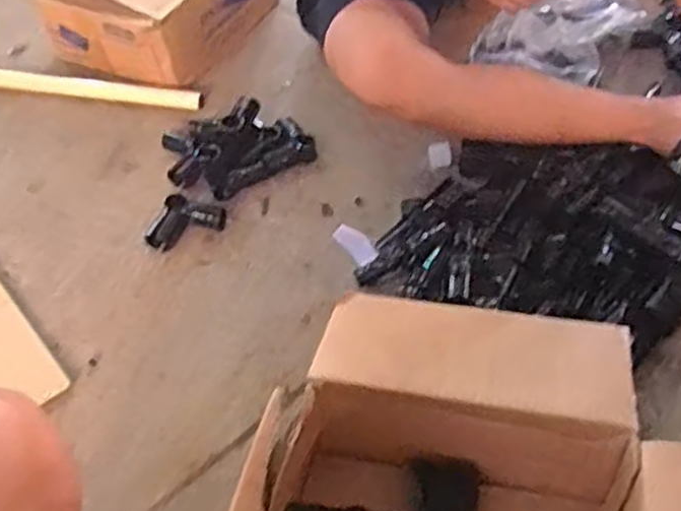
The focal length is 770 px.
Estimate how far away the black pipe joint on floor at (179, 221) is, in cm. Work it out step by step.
Edges: (144, 238), (225, 208)
Actual size ≈ 11.0 cm
Apparent size = √((225 - 144)² + (238 - 208)²) = 86 px
Depth = focal length × actual size / apparent size = 770 × 11.0 / 86 = 98.5 cm
